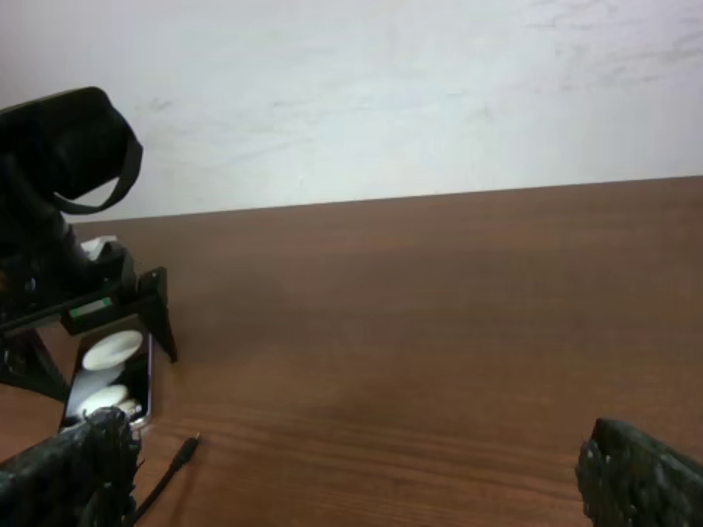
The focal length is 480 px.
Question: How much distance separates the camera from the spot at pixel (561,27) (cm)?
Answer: 48.9 cm

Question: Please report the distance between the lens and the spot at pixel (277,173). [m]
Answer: 0.690 m

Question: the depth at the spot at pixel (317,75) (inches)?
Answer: 23.5 in

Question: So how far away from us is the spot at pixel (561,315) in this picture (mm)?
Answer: 372 mm

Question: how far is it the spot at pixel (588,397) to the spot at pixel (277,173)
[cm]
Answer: 51.6 cm

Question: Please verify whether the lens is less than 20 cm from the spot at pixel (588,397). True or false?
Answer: False

